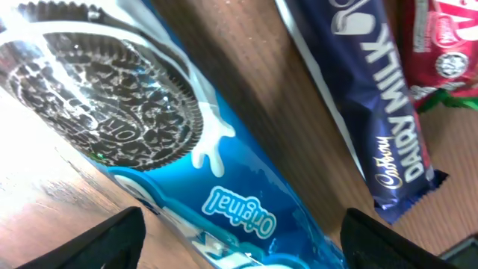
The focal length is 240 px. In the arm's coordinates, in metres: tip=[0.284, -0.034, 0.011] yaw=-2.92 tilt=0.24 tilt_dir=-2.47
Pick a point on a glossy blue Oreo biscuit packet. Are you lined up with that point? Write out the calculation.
Glossy blue Oreo biscuit packet: at (223, 186)
Spot straight below the gripper: (238, 220)
Error right in the image ≈ -0.008 m
Error up in the image ≈ 0.024 m
Image right, in the arm's axes = (cos(yaw), sin(yaw)) = (cos(-2.92), sin(-2.92)) = (-0.976, -0.220)
Image up, in the arm's axes = (-sin(yaw), cos(yaw)) = (0.220, -0.976)
Move = error right × image right + error up × image up = -0.008 × (-0.976, -0.220) + 0.024 × (0.220, -0.976) = (0.013, -0.022) m
Goal = tip + move = (0.284, -0.034) + (0.013, -0.022) = (0.297, -0.056) m
Length of the move = √(0.013² + (-0.022)²) = 0.026 m
Lined up (within 0.02 m)? 0.026 ≥ 0.02, so no
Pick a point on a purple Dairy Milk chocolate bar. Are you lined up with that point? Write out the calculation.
Purple Dairy Milk chocolate bar: at (381, 112)
Spot straight below the gripper: (238, 220)
Error right in the image ≈ 0.054 m
Error up in the image ≈ 0.041 m
Image right, in the arm's axes = (cos(yaw), sin(yaw)) = (cos(-2.92), sin(-2.92)) = (-0.976, -0.220)
Image up, in the arm's axes = (-sin(yaw), cos(yaw)) = (0.220, -0.976)
Move = error right × image right + error up × image up = 0.054 × (-0.976, -0.220) + 0.041 × (0.220, -0.976) = (-0.044, -0.052) m
Goal = tip + move = (0.284, -0.034) + (-0.044, -0.052) = (0.240, -0.086) m
Length of the move = √((-0.044)² + (-0.052)²) = 0.068 m
Lined up (within 0.02 m)? 0.068 ≥ 0.02, so no
